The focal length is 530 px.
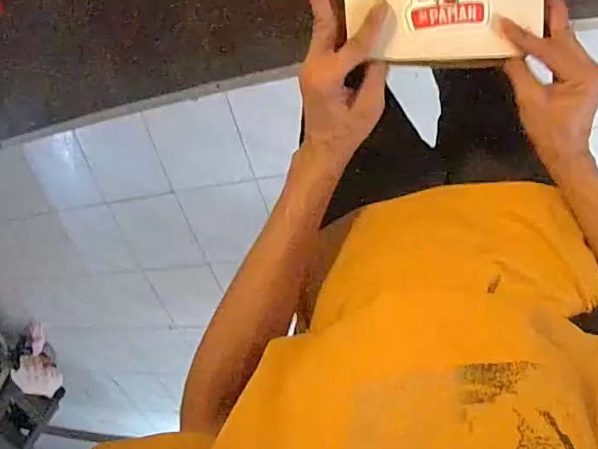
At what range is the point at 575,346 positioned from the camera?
1.083ft

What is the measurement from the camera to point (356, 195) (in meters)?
0.575

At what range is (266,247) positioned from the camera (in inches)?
18.36

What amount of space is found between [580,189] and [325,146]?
0.756 ft

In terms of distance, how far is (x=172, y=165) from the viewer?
5.430 feet

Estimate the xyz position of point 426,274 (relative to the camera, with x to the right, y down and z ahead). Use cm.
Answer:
(10.6, 4.3, 43.8)

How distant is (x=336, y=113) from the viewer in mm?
465

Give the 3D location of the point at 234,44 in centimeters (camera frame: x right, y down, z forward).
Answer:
(-7.6, -18.9, 55.1)

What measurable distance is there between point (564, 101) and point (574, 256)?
0.137 meters

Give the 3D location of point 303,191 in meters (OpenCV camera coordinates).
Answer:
(0.004, -0.029, 0.476)

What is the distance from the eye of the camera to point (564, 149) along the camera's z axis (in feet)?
1.352

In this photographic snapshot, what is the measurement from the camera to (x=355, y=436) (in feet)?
0.914

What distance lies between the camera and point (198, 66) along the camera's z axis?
0.576 metres

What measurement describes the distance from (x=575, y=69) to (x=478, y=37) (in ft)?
0.291

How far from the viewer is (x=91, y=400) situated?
2548 mm
